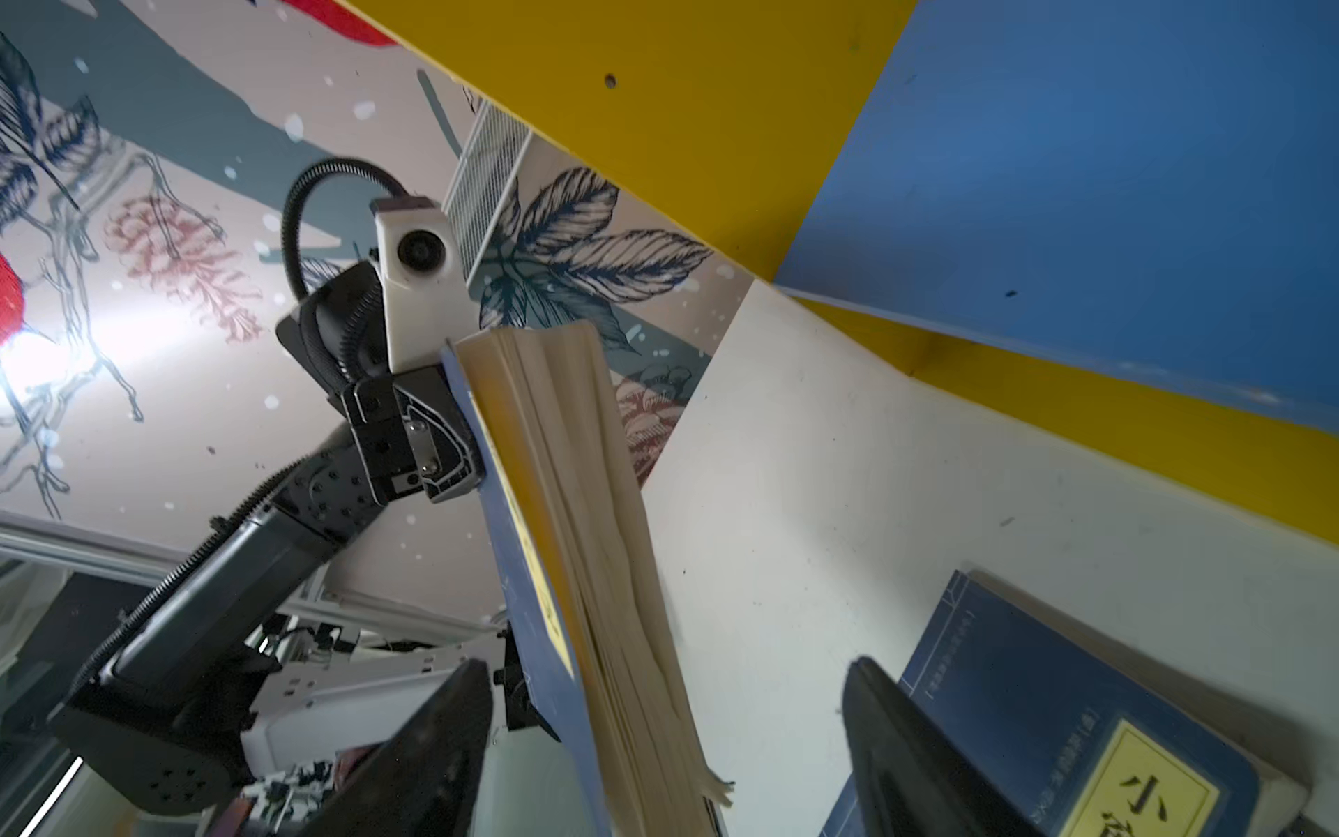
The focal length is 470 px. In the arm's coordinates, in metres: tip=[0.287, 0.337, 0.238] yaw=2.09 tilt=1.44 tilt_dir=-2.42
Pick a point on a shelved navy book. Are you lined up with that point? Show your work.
Shelved navy book: at (1095, 757)
Going straight down, the gripper lands at: (1135, 815)
Offset right in the image ≈ -0.003 m
Offset up in the image ≈ 0.018 m
Image right, in the arm's axes = (cos(yaw), sin(yaw)) = (cos(2.09), sin(2.09)) = (-0.496, 0.868)
Image up, in the arm's axes = (-sin(yaw), cos(yaw)) = (-0.868, -0.496)
Move = offset right · image right + offset up · image up = -0.003 · (-0.496, 0.868) + 0.018 · (-0.868, -0.496) = (-0.014, -0.012) m
Goal = tip + move = (0.287, 0.337) + (-0.014, -0.012) = (0.273, 0.325) m
Length of the move = √((-0.014)² + (-0.012)²) = 0.018 m
Lined up (within 0.02 m)? 0.018 < 0.02, so yes
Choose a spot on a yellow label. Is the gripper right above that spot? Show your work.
Yellow label: at (1146, 797)
Going straight down, the gripper lands at: (1135, 815)
Offset right in the image ≈ 0.006 m
Offset up in the image ≈ 0.003 m
Image right, in the arm's axes = (cos(yaw), sin(yaw)) = (cos(2.09), sin(2.09)) = (-0.496, 0.868)
Image up, in the arm's axes = (-sin(yaw), cos(yaw)) = (-0.868, -0.496)
Move = offset right · image right + offset up · image up = 0.006 · (-0.496, 0.868) + 0.003 · (-0.868, -0.496) = (-0.006, 0.004) m
Goal = tip + move = (0.287, 0.337) + (-0.006, 0.004) = (0.281, 0.341) m
Length of the move = √((-0.006)² + 0.004²) = 0.007 m
Lined up (within 0.02 m)? 0.007 < 0.02, so yes
